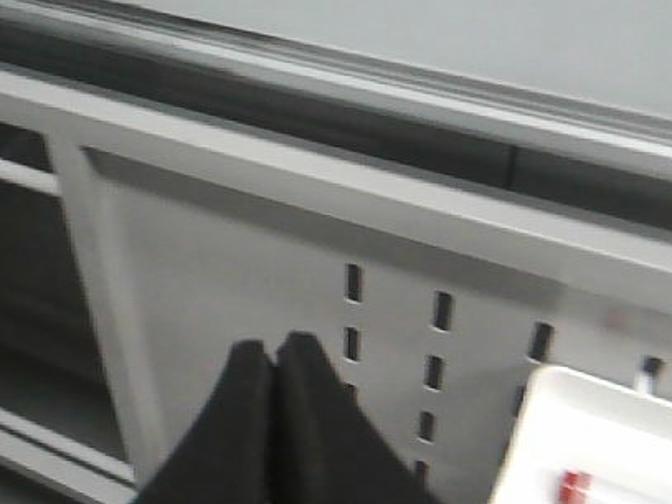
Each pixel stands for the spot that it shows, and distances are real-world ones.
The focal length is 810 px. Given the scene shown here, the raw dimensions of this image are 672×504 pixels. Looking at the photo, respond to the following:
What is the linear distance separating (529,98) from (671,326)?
0.350 ft

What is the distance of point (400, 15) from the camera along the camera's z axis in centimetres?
25.0

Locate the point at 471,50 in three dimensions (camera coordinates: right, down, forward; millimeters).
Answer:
(42, -62, 249)

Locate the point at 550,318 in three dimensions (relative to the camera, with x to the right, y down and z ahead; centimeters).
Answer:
(8.3, 2.5, 32.3)

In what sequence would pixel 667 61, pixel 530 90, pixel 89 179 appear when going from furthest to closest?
pixel 89 179 > pixel 530 90 > pixel 667 61

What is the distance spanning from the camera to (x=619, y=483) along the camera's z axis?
32.3cm

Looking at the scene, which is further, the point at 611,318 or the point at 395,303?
the point at 395,303

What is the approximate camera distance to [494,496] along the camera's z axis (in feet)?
1.02

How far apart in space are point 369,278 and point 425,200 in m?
0.06

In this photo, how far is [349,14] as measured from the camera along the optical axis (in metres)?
0.26

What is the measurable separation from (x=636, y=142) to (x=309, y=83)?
106mm

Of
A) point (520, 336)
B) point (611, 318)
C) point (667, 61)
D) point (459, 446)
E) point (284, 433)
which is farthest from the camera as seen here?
point (459, 446)

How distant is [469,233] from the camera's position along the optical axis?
0.29 m

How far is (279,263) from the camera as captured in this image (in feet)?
1.19

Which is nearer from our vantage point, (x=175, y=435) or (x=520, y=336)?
(x=520, y=336)

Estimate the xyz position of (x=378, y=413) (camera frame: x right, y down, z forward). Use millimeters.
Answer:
(21, 79, 412)

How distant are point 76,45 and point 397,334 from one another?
0.604 feet

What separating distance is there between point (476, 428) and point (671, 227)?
0.502 feet

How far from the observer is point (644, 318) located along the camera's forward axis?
30.5 centimetres

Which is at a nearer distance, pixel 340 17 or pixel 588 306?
pixel 340 17

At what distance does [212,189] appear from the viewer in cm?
34.5

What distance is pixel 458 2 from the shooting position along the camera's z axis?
0.24 metres

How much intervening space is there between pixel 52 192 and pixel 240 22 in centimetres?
16.3
